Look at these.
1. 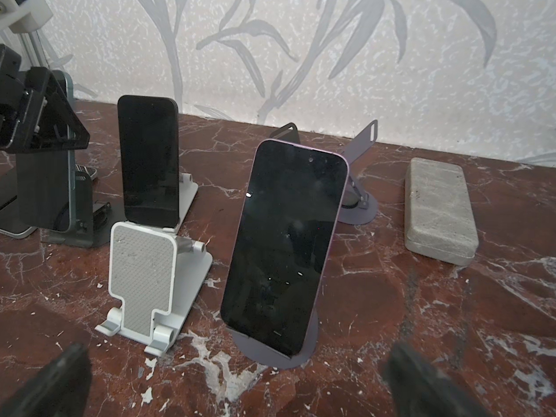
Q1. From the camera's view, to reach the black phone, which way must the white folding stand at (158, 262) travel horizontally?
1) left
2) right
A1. 2)

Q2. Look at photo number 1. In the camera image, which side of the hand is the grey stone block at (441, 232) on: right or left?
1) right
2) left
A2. 1)

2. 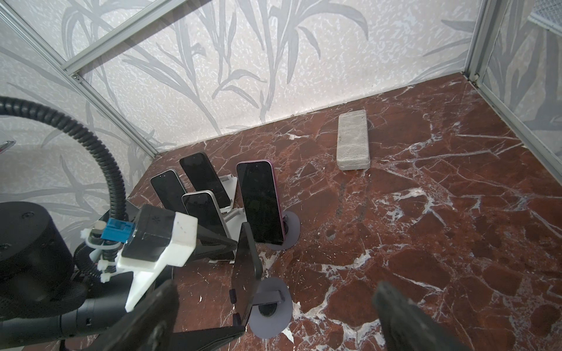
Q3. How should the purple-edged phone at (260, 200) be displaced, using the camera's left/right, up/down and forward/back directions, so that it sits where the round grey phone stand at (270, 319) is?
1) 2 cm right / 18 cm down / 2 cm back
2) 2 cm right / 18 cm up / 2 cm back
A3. 1)

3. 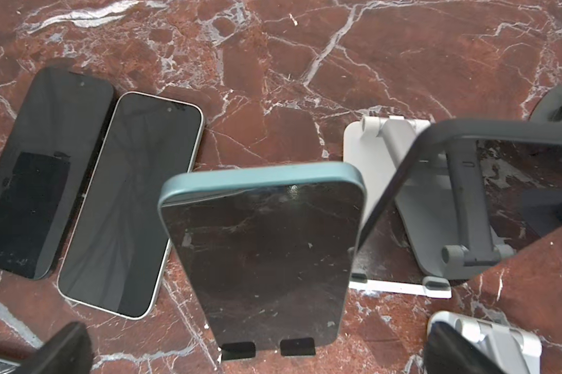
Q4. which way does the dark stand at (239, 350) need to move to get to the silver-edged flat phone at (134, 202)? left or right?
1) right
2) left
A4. 2)

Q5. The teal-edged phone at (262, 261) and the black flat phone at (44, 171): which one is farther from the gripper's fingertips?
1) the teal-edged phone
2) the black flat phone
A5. 2)

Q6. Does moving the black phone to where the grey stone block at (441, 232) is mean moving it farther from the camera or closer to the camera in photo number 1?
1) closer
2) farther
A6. 2)

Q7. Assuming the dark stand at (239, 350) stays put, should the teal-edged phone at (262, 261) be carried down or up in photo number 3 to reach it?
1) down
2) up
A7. 1)

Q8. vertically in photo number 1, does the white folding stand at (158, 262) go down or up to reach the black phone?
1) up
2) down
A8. 1)

